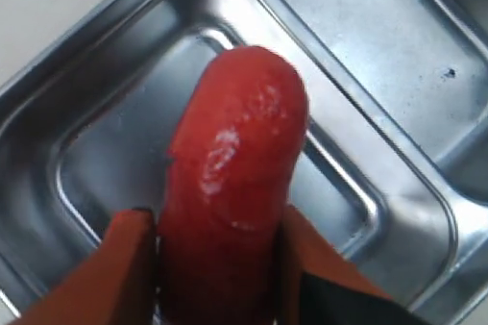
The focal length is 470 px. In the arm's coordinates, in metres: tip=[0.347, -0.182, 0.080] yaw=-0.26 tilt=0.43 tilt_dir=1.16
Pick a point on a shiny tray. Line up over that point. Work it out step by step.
Shiny tray: at (6, 197)
Where the gripper would land: (213, 243)
Offset right in the picture ≈ -0.068 m
Offset up in the picture ≈ 0.007 m
Picture right, in the arm's axes = (cos(yaw), sin(yaw)) = (cos(-0.26), sin(-0.26)) = (0.966, -0.257)
Picture up, in the arm's axes = (-sin(yaw), cos(yaw)) = (0.257, 0.966)
Move = offset right × picture right + offset up × picture up = -0.068 × (0.966, -0.257) + 0.007 × (0.257, 0.966) = (-0.064, 0.024) m
New position = tip + move = (0.347, -0.182) + (-0.064, 0.024) = (0.283, -0.158) m
Length of the move = √((-0.064)² + 0.024²) = 0.068 m
Already lined up (within 0.02 m)? 0.068 ≥ 0.02, so no
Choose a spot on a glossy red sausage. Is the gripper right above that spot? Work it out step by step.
Glossy red sausage: at (232, 187)
Where the gripper would land: (213, 243)
Offset right in the picture ≈ 0.001 m
Offset up in the picture ≈ 0.016 m
Picture right, in the arm's axes = (cos(yaw), sin(yaw)) = (cos(-0.26), sin(-0.26)) = (0.966, -0.257)
Picture up, in the arm's axes = (-sin(yaw), cos(yaw)) = (0.257, 0.966)
Move = offset right × picture right + offset up × picture up = 0.001 × (0.966, -0.257) + 0.016 × (0.257, 0.966) = (0.005, 0.015) m
New position = tip + move = (0.347, -0.182) + (0.005, 0.015) = (0.352, -0.167) m
Length of the move = √(0.005² + 0.015²) = 0.016 m
Lined up (within 0.02 m)? 0.016 < 0.02, so yes
